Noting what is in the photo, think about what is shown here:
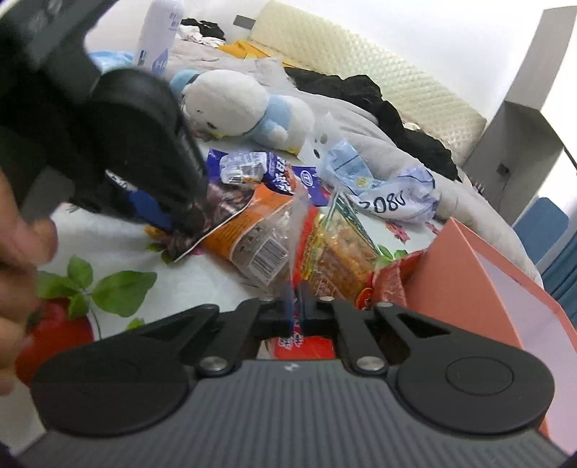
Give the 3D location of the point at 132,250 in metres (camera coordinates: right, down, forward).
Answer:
(-0.128, 0.022, 0.186)

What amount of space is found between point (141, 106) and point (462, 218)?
2.308ft

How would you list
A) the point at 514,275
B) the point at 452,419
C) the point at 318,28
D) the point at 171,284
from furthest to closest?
the point at 318,28, the point at 514,275, the point at 171,284, the point at 452,419

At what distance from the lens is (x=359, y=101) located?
75.7 centimetres

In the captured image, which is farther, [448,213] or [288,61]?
[288,61]

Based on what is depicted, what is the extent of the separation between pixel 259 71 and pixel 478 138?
1.667 metres

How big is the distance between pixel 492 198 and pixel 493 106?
722 millimetres

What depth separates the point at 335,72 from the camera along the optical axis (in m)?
1.579

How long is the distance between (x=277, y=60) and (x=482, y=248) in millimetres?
989

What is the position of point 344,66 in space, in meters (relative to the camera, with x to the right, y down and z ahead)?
(0.344, -1.053, 1.557)

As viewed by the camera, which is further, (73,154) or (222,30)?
(222,30)

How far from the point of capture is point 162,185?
12.3cm

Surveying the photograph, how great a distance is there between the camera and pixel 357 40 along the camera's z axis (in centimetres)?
146.5

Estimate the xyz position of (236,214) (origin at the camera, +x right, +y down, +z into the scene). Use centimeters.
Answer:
(-4.7, -0.7, 22.0)

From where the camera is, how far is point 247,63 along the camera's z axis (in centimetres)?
84.9

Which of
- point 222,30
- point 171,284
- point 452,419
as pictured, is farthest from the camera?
point 222,30

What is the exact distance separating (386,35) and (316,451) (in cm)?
205.4

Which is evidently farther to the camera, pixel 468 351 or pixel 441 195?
pixel 441 195

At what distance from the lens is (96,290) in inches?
5.64

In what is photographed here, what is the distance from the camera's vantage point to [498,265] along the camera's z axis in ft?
0.809

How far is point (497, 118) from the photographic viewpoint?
4.750 feet

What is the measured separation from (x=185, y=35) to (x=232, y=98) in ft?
5.067

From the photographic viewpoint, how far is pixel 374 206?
0.420m
